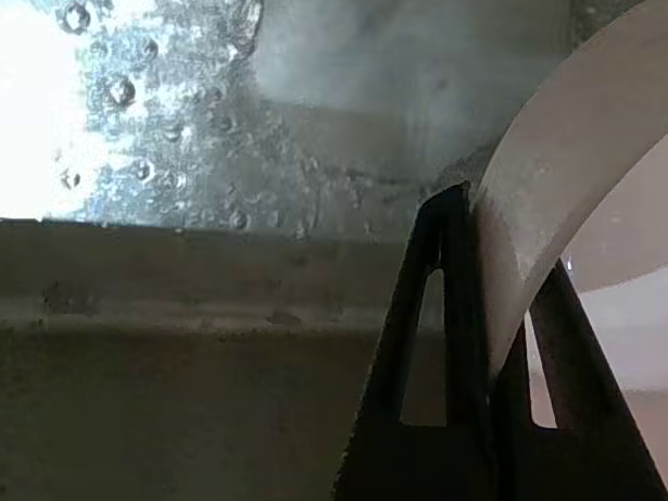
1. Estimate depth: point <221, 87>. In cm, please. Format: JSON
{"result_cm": 31.8}
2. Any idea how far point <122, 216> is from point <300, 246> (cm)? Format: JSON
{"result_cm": 8.7}
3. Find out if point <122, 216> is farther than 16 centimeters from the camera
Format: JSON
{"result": true}
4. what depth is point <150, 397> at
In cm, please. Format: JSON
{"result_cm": 32.3}
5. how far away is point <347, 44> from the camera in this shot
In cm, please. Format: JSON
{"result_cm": 32.7}
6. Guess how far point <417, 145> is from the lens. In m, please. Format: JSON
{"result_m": 0.363}
